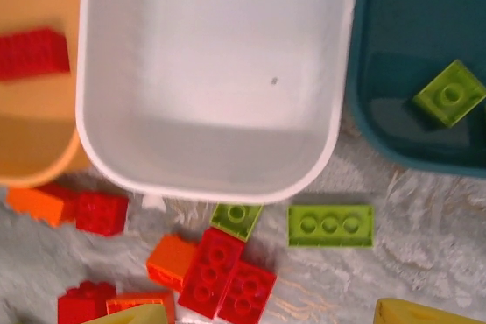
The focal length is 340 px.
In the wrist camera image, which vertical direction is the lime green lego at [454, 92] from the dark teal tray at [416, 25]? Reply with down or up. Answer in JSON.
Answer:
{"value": "down"}
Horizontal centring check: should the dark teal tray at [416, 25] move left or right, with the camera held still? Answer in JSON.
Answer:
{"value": "left"}
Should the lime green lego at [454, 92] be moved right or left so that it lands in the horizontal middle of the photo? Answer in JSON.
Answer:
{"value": "left"}
